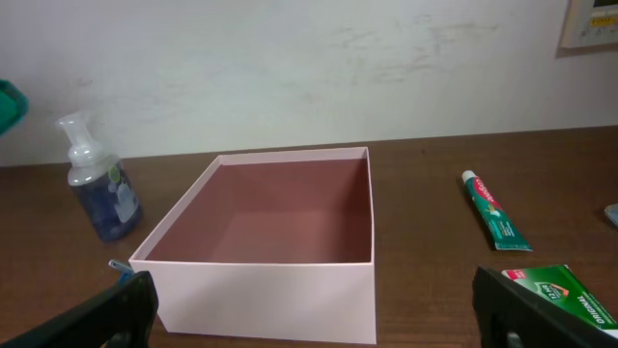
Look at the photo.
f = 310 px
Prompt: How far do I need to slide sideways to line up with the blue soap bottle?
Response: left 27.2 centimeters

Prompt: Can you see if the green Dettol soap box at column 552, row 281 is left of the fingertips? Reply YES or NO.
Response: NO

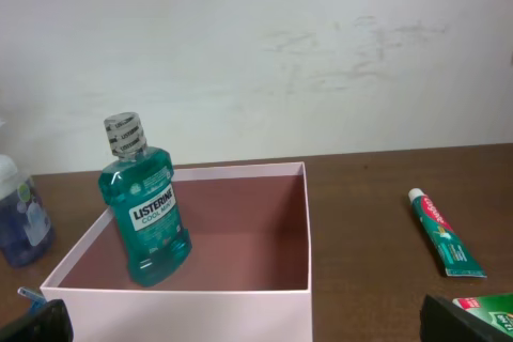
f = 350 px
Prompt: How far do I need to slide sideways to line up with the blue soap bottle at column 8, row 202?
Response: left 27.2 centimeters

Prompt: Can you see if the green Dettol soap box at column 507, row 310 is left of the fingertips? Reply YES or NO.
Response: NO

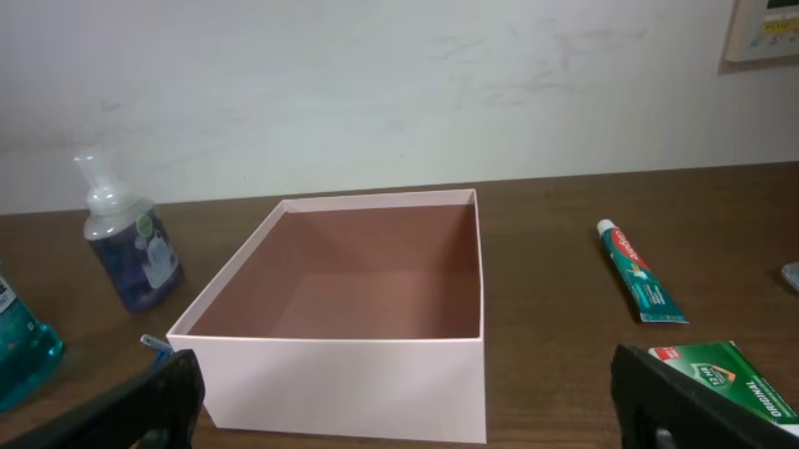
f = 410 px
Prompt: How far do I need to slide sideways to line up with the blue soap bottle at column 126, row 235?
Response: left 27.3 centimeters

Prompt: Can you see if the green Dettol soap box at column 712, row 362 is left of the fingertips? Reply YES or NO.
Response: NO

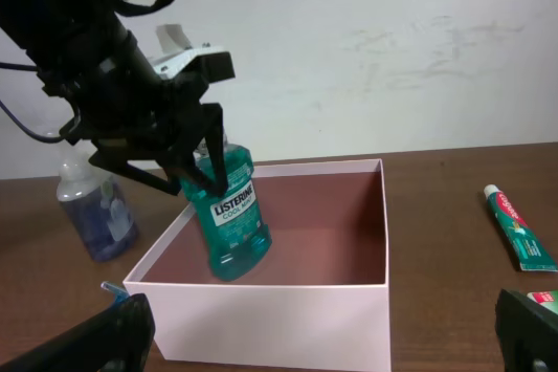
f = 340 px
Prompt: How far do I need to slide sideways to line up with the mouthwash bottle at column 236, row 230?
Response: left 8.3 centimeters

